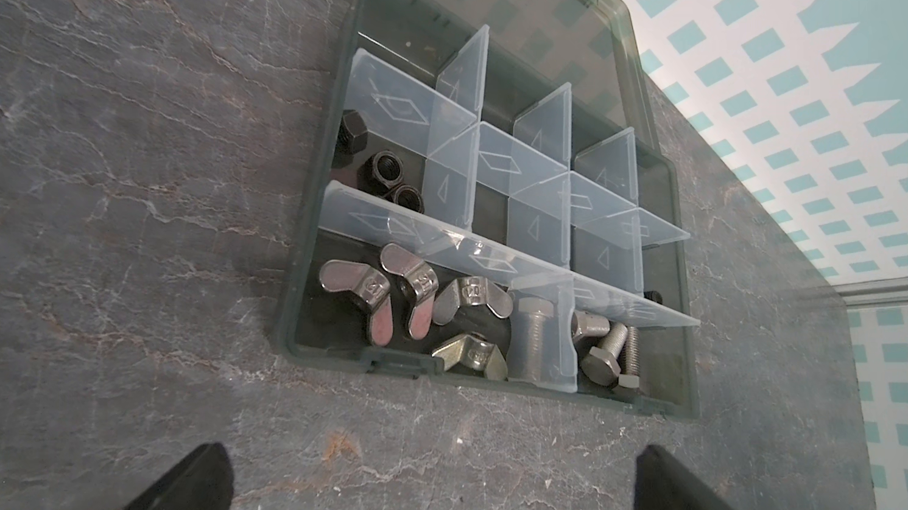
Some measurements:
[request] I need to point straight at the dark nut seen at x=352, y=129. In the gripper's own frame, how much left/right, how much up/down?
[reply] 3.8 cm to the left / 3.7 cm up
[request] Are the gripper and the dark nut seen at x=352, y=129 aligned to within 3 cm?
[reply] no
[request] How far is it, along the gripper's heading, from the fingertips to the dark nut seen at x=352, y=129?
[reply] 16.2 cm
